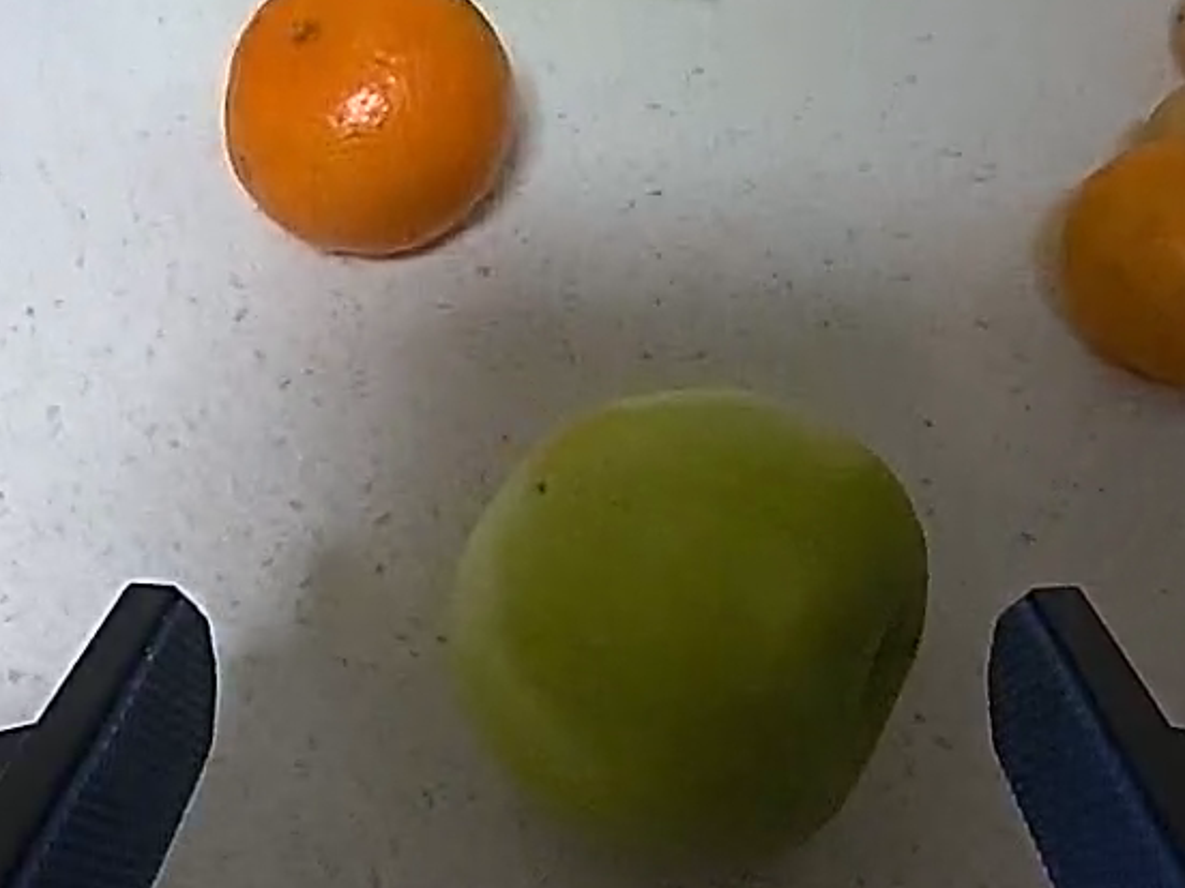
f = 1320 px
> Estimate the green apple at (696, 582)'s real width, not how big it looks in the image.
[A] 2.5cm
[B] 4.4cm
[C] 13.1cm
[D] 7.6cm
B
